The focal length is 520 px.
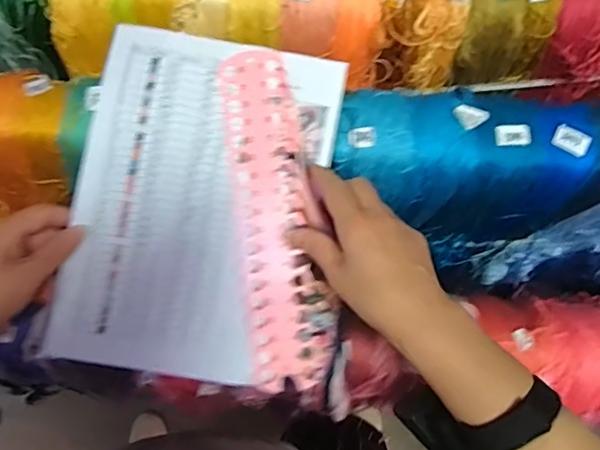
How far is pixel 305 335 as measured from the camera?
1.473 feet

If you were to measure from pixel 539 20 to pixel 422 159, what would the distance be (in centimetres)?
27.1

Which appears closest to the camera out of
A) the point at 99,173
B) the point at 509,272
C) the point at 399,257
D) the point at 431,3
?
the point at 399,257

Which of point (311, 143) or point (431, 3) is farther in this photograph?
point (431, 3)

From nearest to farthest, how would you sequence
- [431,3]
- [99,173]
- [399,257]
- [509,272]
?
[399,257] < [99,173] < [431,3] < [509,272]

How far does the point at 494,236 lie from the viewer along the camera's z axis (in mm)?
642

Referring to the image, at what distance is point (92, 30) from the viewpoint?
59.7 cm

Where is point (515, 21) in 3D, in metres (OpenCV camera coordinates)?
(0.246, -0.232, 0.591)

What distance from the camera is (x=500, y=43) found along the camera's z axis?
0.611m

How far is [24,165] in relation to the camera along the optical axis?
0.488m

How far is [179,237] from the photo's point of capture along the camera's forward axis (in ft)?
1.505

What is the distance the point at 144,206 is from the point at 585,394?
420mm

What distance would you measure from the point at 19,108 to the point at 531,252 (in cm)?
61.7

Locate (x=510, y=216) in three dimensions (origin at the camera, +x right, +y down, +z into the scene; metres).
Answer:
(0.227, -0.010, 0.562)

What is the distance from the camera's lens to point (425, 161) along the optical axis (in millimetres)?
464

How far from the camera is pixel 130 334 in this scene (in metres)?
0.454

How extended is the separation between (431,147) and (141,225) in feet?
0.870

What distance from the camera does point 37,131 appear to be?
45.7 cm

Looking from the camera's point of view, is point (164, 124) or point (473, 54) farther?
point (473, 54)

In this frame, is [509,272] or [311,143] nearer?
[311,143]

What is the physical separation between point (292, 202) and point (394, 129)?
0.112 m

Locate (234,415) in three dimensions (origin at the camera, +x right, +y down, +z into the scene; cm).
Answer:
(-7.8, 22.7, 62.5)

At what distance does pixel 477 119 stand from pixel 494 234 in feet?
0.712
